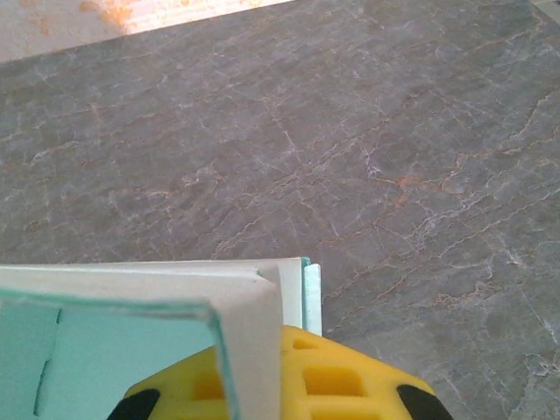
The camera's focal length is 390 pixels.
between pixel (518, 413) and pixel (417, 200) which is further from camera
Answer in JSON.
Answer:
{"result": "pixel (417, 200)"}
camera to pixel (532, 382) distance pls
Give it in inches. Answer in JSON.
Answer:
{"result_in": 7.6}
Hey, which is nearer the camera, pixel (196, 81) or pixel (407, 183)? Answer in JSON.
Answer:
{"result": "pixel (407, 183)"}
I want the depth gap: how far behind pixel (172, 262) is pixel (318, 1)? Give it in inches. Answer in JSON.
Answer:
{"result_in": 6.2}
